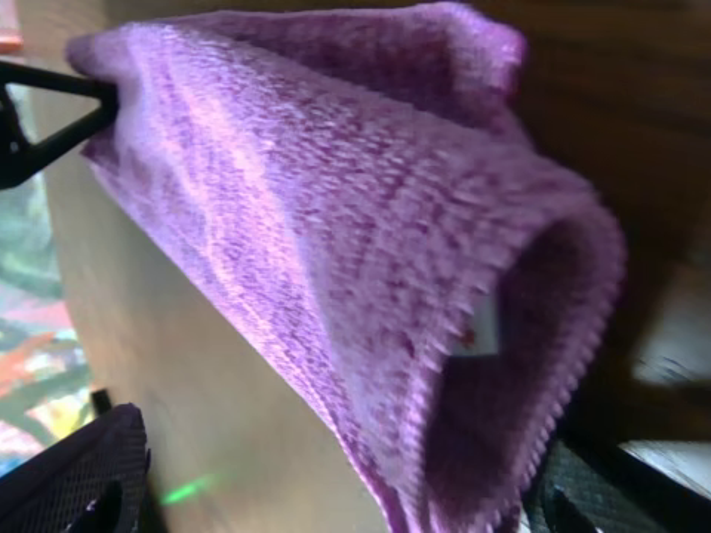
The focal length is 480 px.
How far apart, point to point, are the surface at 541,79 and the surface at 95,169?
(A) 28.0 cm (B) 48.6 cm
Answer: (A)
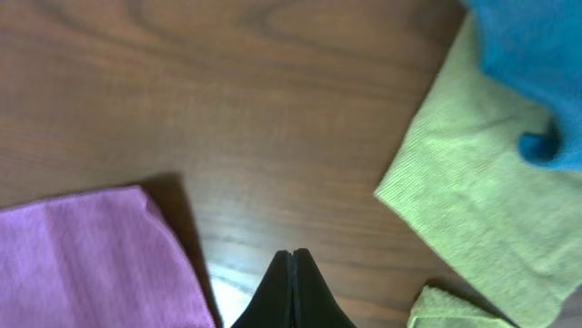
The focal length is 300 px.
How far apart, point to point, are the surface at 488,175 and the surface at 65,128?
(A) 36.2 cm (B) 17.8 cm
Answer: (A)
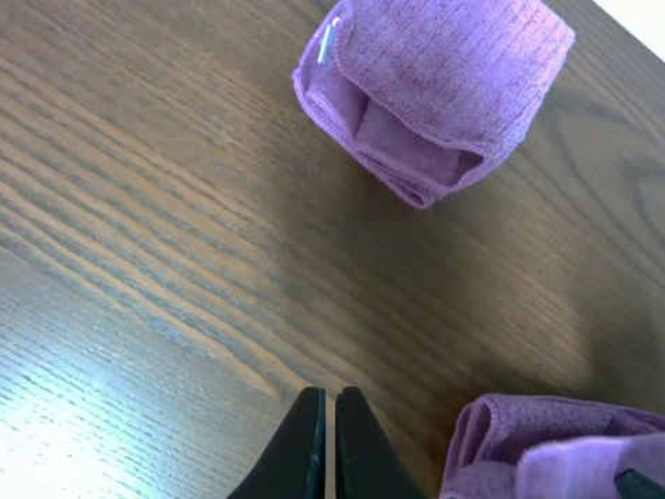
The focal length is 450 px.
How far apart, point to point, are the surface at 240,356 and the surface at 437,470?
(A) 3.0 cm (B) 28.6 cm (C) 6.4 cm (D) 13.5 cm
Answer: (D)
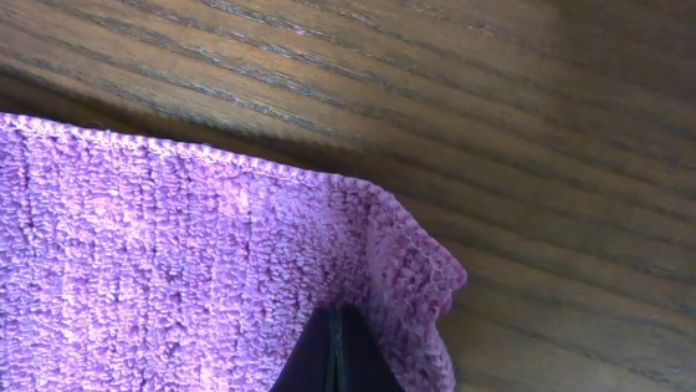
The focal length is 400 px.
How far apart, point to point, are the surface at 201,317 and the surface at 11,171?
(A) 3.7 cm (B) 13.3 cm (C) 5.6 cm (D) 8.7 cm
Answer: (C)
